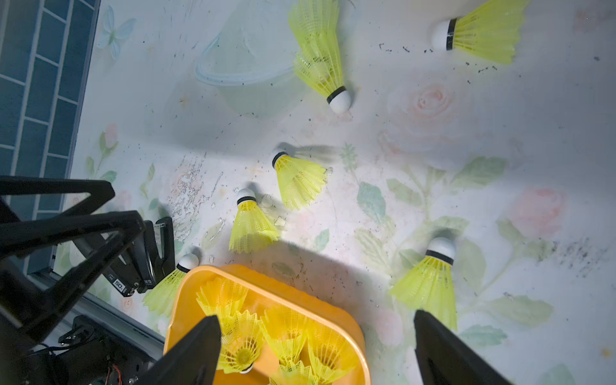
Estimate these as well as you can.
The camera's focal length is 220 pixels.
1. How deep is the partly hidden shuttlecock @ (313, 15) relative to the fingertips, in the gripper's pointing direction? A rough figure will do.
approx. 26 cm
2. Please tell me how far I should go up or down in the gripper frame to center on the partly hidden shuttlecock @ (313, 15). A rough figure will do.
up by 16 cm
